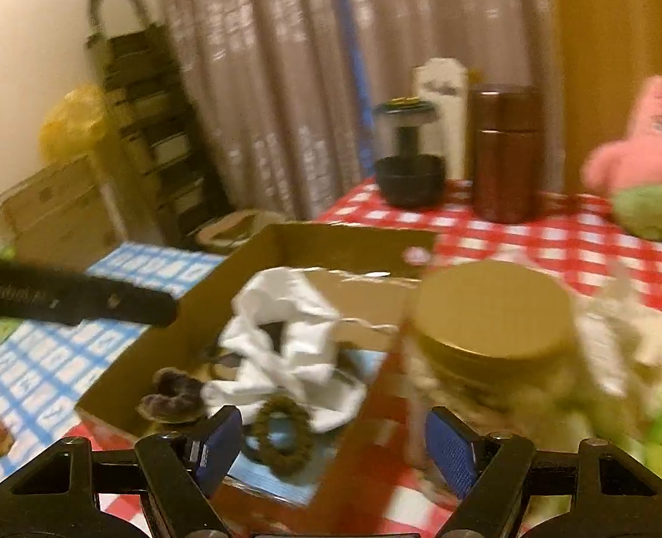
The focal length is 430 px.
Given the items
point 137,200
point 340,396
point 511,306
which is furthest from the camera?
point 137,200

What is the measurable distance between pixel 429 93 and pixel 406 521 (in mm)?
1282

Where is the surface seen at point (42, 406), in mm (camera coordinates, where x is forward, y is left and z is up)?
(801, 663, -298)

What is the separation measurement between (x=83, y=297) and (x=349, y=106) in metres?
1.685

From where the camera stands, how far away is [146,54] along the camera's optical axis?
1959 millimetres

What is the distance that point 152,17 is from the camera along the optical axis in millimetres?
1969

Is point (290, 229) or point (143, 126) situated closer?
point (290, 229)

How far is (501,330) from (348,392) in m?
0.155

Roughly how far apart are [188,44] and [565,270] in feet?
7.152

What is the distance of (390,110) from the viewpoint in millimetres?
627

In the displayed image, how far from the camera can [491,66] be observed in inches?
53.35

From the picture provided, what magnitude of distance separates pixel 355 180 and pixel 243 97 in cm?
70.1

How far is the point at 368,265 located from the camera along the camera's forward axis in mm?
505

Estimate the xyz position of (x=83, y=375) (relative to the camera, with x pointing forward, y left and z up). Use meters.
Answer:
(0.882, 0.581, -0.238)

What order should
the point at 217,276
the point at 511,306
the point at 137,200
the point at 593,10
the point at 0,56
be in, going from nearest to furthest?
the point at 511,306 < the point at 217,276 < the point at 593,10 < the point at 0,56 < the point at 137,200

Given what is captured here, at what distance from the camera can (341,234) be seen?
1.654 ft

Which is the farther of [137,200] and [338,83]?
[137,200]

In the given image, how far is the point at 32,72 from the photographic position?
1457 millimetres

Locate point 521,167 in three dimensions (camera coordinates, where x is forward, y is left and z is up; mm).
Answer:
(560, -264, 147)

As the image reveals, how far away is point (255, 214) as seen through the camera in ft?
7.378

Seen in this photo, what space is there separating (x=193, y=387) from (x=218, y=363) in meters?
0.056

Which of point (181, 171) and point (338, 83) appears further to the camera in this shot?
point (181, 171)

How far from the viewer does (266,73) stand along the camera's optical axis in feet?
5.988
